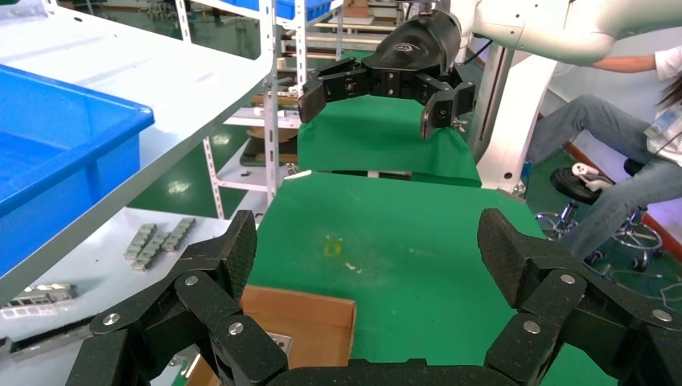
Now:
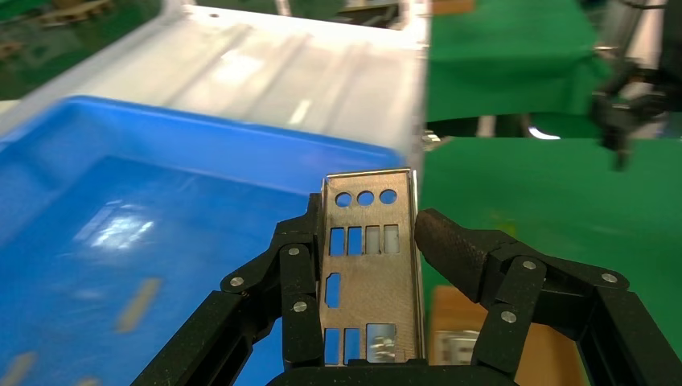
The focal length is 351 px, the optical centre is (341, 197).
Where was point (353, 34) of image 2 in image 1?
[210, 56]
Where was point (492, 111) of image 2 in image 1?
[373, 166]
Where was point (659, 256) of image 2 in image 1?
[454, 275]
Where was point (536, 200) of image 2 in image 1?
[368, 226]
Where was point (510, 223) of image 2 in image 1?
[339, 242]
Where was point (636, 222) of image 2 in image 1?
[444, 247]
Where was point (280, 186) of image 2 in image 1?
[45, 139]
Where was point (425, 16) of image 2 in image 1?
[273, 50]
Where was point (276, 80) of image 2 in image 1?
[111, 73]
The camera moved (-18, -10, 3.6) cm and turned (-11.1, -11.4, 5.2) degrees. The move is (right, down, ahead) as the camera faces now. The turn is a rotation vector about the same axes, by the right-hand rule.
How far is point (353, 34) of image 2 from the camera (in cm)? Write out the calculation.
In image 1: (210, 56)
Lens distortion: small
With the camera's turn undone = (210, 56) rotated by (11.1, 11.4, -5.2) degrees = (261, -9)
Shift in x = 261 - 353 = -92 px
Pixels from centre = 261 - 341 = -80 px
Depth = (focal length * move right - pixels from centre * move ahead) / shift = (351 * (-18) - (-80) * 3.6) / (-92) = (-6318 - (-288)) / (-92) = -6030 / (-92) = 65.5 cm
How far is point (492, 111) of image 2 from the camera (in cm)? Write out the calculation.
In image 1: (373, 166)
Lens distortion: small
With the camera's turn undone = (373, 166) rotated by (11.1, 11.4, -5.2) degrees = (442, 86)
Shift in x = 442 - 492 = -50 px
Pixels from centre = 442 - 341 = 101 px
Depth = (focal length * move right - pixels from centre * move ahead) / shift = (351 * (-18) - 101 * 3.6) / (-50) = (-6318 - 363.6) / (-50) = -6681.6 / (-50) = 133.6 cm
